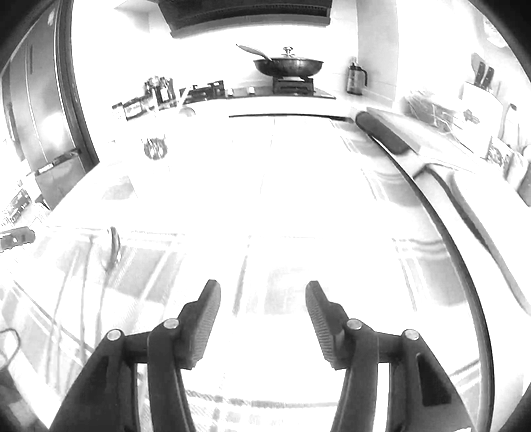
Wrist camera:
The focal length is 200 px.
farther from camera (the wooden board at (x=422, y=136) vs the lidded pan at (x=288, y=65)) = the lidded pan
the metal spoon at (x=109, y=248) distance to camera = 21.5 cm
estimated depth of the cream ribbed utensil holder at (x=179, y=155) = 23.7 cm
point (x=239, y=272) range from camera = 20.5 cm
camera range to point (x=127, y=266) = 21.3 cm
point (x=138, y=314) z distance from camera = 16.9 cm
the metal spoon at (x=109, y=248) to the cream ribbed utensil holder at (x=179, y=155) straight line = 15.4 cm
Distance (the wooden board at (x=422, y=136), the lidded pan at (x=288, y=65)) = 60.6 cm
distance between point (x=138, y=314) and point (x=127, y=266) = 7.3 cm
